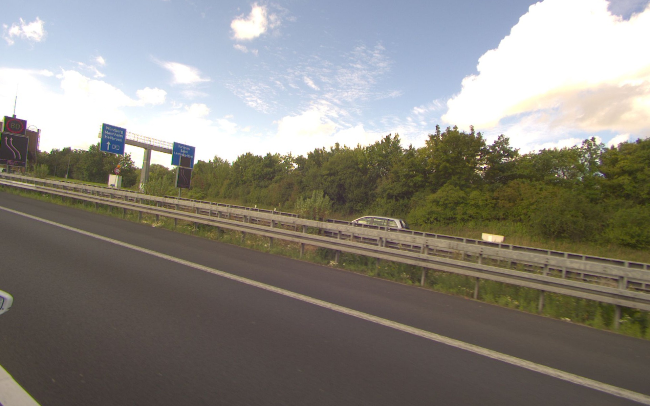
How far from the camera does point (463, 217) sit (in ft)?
117

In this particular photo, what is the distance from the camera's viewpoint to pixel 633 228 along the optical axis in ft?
86.0

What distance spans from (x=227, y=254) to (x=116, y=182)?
52.3m

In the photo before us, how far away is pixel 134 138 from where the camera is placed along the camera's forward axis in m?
47.6

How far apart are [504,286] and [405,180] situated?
102 feet

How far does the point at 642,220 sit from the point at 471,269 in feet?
91.4

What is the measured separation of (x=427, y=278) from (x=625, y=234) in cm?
2745

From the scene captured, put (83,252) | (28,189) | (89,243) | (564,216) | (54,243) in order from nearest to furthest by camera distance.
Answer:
(83,252) < (54,243) < (89,243) < (28,189) < (564,216)

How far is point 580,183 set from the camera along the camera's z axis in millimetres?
32057

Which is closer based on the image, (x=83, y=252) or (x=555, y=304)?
(x=83, y=252)

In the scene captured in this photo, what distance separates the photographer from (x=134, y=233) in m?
10.7

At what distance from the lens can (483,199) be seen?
35604 millimetres

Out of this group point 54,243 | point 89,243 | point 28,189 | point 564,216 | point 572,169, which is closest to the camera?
point 54,243

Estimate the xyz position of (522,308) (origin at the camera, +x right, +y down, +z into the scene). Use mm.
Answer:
(4305, 2031, 7347)

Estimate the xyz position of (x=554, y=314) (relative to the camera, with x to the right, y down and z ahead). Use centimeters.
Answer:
(502, 217, 734)

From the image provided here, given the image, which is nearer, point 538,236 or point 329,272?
point 329,272

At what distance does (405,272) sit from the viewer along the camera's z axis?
9.37m

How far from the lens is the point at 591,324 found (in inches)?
277

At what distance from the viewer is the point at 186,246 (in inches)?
375

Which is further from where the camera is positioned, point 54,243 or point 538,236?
point 538,236

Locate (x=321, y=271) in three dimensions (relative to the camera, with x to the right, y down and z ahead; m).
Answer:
(-0.12, 1.44, 8.39)

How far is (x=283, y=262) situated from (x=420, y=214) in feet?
102

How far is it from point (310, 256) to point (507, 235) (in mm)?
28215
